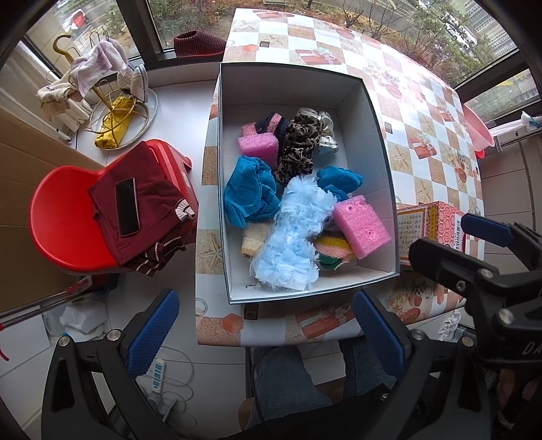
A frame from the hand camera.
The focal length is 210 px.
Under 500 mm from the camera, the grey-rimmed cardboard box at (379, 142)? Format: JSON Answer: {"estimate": true}
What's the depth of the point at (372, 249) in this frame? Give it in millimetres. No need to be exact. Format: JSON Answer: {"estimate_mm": 210}
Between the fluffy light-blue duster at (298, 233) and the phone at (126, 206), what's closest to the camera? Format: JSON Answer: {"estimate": "fluffy light-blue duster"}
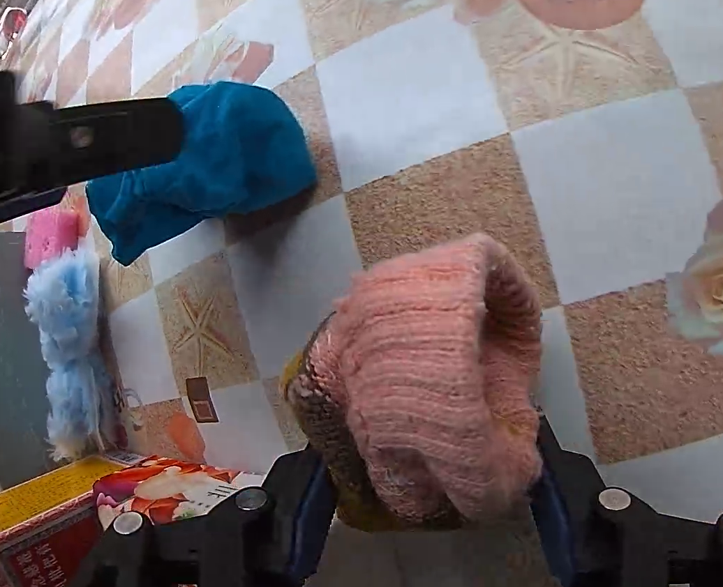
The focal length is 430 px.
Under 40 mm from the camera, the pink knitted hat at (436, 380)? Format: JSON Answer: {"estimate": false}
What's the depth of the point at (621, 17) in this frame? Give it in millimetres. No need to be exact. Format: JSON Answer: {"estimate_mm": 108}
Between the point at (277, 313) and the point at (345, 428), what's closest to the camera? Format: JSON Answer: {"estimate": "point at (345, 428)"}
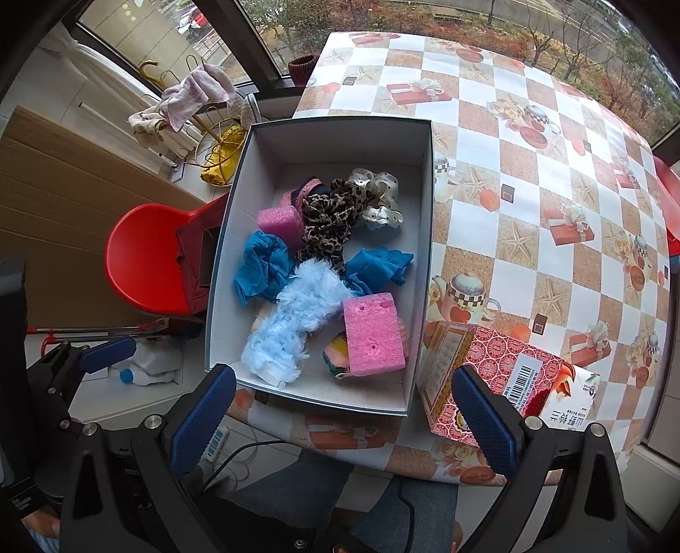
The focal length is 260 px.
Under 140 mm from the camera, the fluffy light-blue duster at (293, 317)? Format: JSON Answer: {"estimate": false}
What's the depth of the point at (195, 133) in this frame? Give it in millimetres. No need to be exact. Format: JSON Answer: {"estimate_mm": 972}
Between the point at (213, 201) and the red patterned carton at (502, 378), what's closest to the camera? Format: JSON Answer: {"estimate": "red patterned carton at (502, 378)"}
